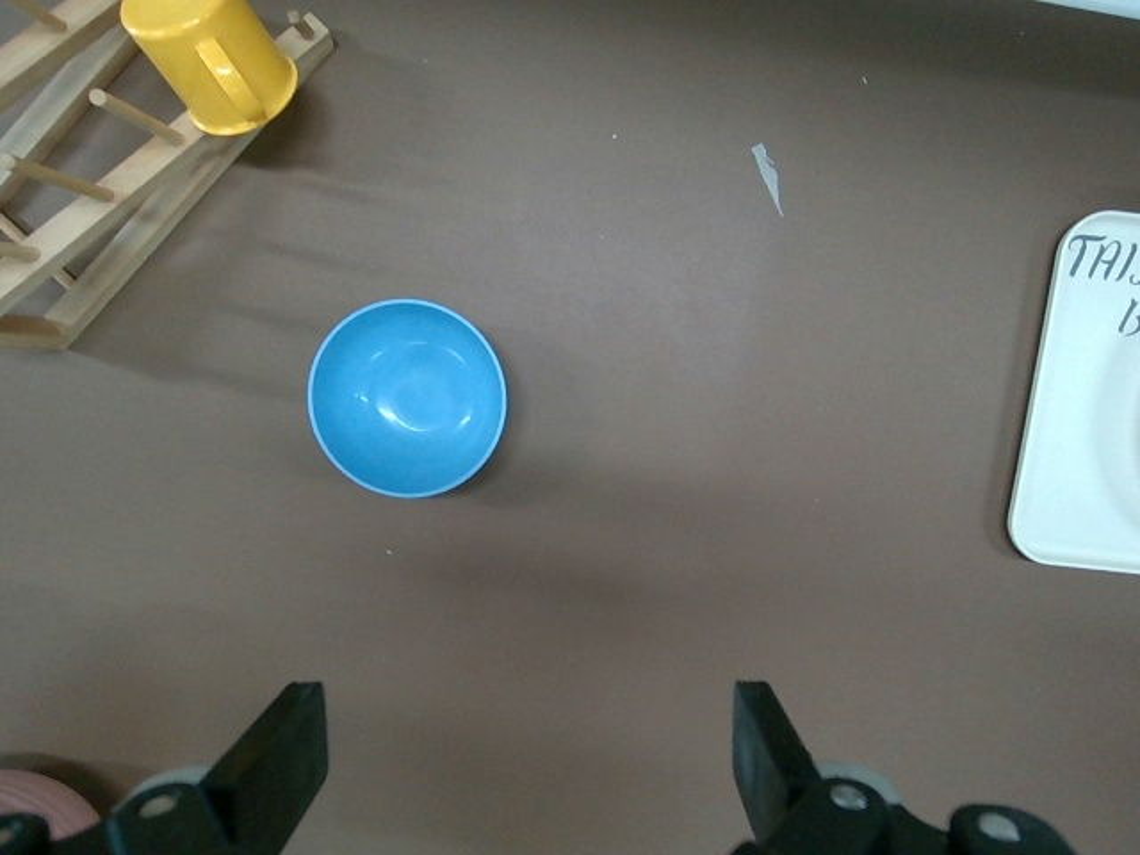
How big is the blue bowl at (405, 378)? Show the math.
Actual size ≈ 13.4 cm
Opposite edges: (336, 327), (478, 470)
Apparent size = √((478 - 336)² + (470 - 327)²) = 202 px
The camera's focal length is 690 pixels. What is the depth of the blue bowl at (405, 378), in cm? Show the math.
Distance from the camera = focal length · actual size / apparent size = 690 · 13.4 / 202 = 45.8 cm
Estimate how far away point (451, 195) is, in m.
0.500
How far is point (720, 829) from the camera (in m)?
0.555
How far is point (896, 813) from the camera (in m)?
0.101
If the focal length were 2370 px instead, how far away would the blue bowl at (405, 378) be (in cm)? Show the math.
Distance from the camera = focal length · actual size / apparent size = 2370 · 13.4 / 202 = 157.2 cm
